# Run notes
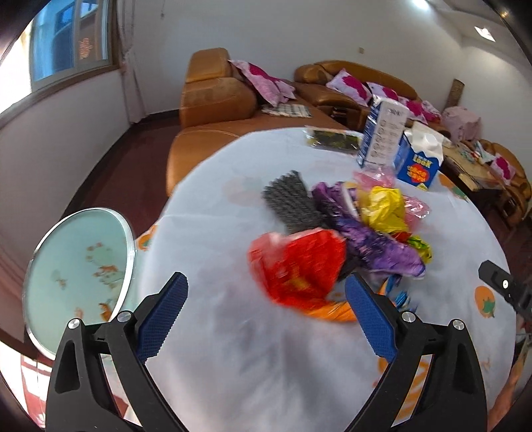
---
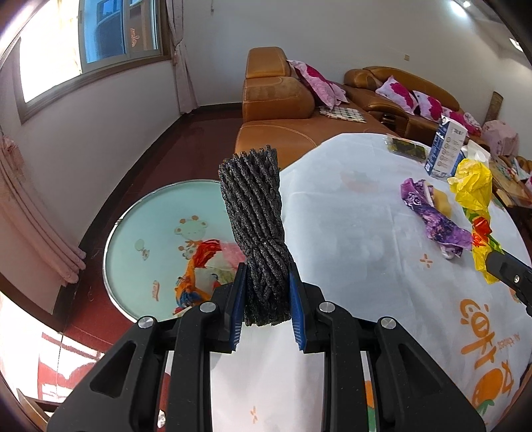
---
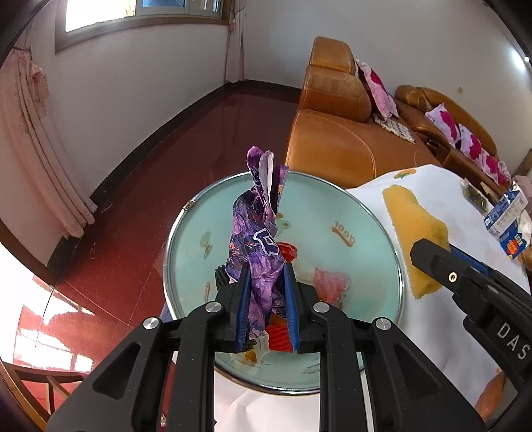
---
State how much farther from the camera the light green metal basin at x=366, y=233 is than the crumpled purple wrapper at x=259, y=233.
86 millimetres.

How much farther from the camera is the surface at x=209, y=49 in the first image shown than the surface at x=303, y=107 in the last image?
155 millimetres.

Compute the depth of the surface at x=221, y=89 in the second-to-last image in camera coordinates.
2125 millimetres.

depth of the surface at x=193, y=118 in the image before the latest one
2263 millimetres.

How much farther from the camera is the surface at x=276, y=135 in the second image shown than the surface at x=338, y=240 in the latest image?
634 millimetres.

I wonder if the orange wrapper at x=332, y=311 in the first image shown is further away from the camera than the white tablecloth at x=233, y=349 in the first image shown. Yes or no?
Yes.

